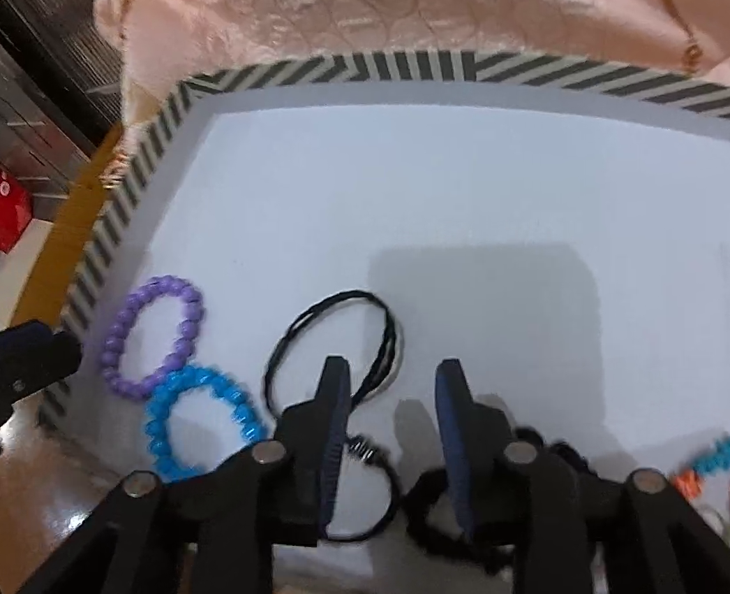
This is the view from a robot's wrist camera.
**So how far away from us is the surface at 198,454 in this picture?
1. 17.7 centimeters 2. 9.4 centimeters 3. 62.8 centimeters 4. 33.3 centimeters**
1

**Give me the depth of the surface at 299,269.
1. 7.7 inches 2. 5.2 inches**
1

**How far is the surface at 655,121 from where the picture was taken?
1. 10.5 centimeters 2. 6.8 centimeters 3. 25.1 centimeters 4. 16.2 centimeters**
4

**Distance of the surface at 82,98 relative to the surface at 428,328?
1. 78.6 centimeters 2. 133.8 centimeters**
2

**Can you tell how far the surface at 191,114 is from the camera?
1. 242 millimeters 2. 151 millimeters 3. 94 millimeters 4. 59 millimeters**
1

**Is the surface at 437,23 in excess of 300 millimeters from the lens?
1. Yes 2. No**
2

